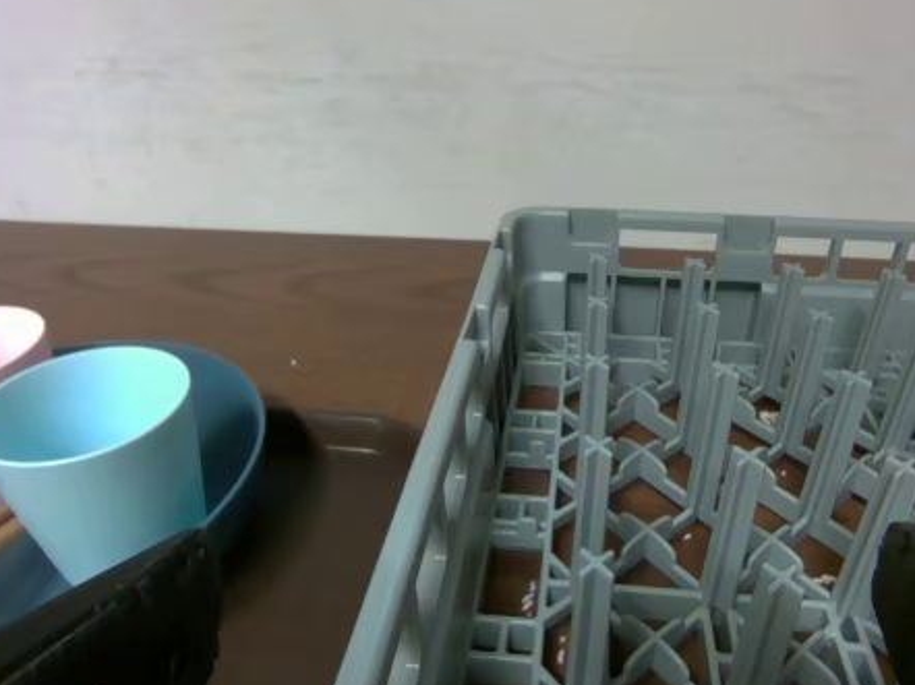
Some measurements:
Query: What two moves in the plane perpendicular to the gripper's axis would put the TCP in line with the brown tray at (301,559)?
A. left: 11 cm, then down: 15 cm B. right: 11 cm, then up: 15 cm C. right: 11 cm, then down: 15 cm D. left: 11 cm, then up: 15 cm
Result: A
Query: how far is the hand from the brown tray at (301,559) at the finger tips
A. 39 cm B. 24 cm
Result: B
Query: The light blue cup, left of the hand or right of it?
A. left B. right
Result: A
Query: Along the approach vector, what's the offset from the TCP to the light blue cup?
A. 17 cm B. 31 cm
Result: A
